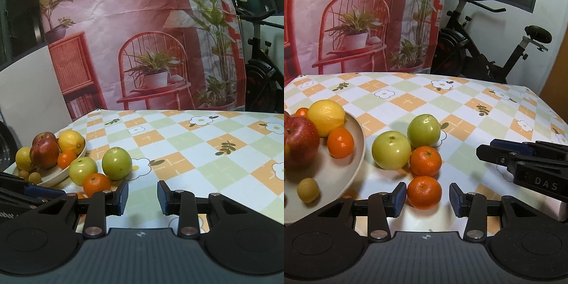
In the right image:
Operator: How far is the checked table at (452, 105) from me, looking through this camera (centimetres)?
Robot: 30.4
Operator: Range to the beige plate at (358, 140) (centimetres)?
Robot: 18.8
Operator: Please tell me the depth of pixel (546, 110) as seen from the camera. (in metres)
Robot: 0.397
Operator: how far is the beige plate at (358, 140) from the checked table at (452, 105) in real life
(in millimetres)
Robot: 189
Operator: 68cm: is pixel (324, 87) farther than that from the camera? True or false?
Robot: false
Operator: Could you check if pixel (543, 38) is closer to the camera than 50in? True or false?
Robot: true
